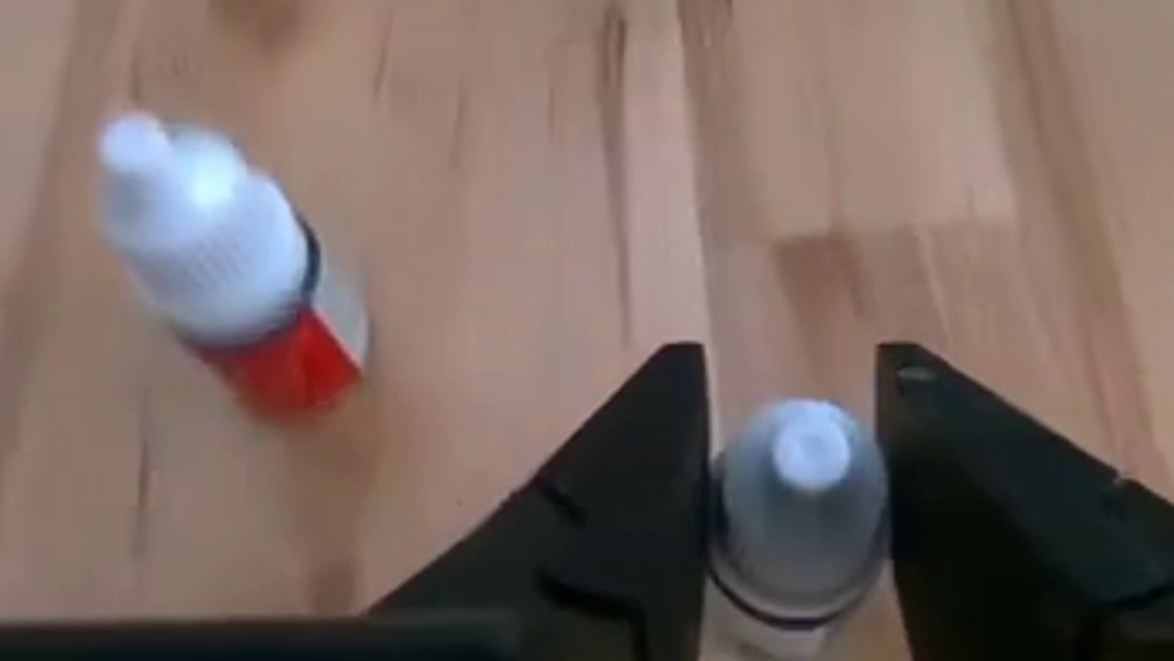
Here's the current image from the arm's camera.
(1) What's the white-capped bottle seen at (241,278)'s width, in m?
Solution: Roughly 0.018 m.
(2) Could you estimate how far the white-capped bottle seen at (241,278) is from the camera, in m?
Solution: Roughly 0.113 m.
